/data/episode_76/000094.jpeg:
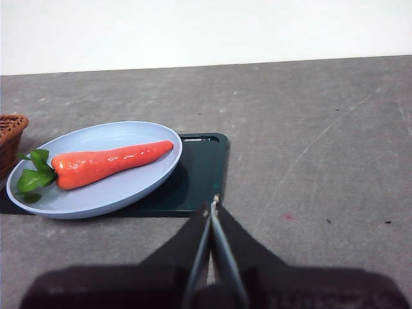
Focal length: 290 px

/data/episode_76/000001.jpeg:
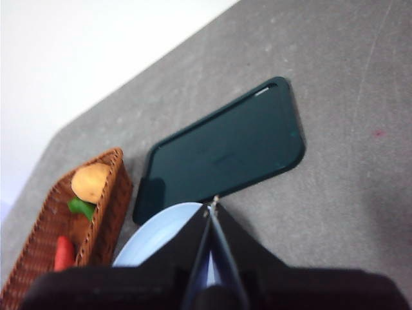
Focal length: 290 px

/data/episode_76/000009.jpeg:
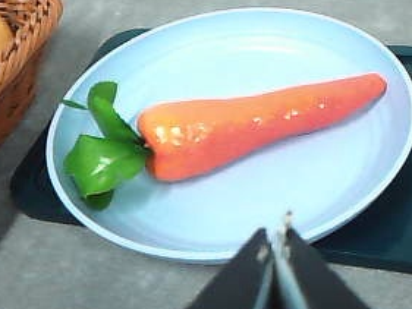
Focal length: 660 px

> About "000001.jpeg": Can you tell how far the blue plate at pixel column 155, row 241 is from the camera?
0.362 m
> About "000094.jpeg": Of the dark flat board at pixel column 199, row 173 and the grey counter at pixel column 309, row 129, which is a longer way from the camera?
the grey counter
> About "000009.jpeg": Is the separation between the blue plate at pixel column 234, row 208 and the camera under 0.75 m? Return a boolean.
true
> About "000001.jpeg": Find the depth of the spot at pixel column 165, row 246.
0.090 m
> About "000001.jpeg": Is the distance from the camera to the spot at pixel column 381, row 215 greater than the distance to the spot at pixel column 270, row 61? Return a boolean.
false
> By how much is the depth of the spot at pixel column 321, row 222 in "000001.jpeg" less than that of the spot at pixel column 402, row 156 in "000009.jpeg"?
0.047 m
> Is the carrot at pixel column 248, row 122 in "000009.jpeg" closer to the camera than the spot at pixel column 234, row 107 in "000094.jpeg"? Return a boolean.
true
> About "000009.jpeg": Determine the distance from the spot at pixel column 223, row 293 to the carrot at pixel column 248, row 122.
0.245 m
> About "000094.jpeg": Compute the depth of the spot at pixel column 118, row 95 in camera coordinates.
0.627 m
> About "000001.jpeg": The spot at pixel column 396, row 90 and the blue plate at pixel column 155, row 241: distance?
0.315 m
